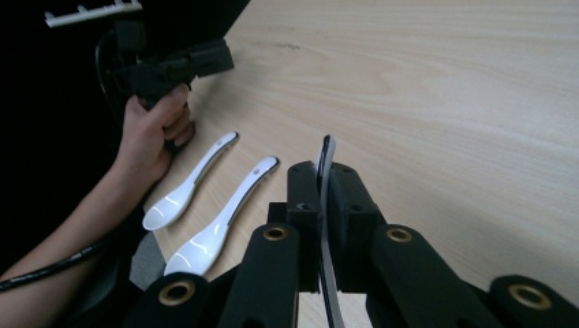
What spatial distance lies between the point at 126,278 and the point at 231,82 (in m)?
0.27

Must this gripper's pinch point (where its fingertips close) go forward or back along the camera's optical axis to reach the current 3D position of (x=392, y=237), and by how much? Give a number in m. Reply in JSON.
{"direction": "back", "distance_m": 0.044}

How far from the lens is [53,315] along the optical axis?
1.061ft

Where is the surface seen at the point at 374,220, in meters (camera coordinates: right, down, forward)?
(0.021, 0.014, 0.072)

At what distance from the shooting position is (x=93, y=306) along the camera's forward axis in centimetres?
32.9

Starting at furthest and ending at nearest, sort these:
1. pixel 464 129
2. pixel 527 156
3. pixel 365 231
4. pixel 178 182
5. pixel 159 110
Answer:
pixel 178 182 > pixel 159 110 > pixel 464 129 > pixel 527 156 > pixel 365 231

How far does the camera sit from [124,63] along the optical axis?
0.30m

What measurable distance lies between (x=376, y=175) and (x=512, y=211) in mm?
74

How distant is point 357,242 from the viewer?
7.3 cm

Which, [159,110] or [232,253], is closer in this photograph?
[232,253]

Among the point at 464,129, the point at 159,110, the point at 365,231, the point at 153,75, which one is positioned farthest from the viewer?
the point at 159,110

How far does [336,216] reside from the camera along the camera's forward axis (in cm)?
8.3

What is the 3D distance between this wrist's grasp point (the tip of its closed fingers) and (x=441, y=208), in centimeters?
9.0

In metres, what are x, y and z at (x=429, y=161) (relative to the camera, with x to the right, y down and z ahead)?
(0.083, -0.001, 0.176)

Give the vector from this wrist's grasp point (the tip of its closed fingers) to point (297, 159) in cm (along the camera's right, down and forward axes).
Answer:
(-0.2, -1.0, 13.3)

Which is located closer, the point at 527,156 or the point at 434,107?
the point at 527,156

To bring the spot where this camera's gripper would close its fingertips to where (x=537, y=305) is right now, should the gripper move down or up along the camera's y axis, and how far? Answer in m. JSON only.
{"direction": "down", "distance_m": 0.017}

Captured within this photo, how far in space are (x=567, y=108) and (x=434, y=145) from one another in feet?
0.20

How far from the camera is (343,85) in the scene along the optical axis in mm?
252

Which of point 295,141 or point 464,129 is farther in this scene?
point 295,141

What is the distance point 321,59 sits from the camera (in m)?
0.29

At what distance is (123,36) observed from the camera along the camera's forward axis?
0.981ft

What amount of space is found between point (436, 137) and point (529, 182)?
0.173ft

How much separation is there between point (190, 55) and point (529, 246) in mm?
305

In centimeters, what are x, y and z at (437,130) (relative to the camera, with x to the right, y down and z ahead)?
(9.1, -2.0, 18.2)

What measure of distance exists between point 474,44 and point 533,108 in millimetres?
63

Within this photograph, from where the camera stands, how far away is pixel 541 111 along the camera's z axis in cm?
15.2
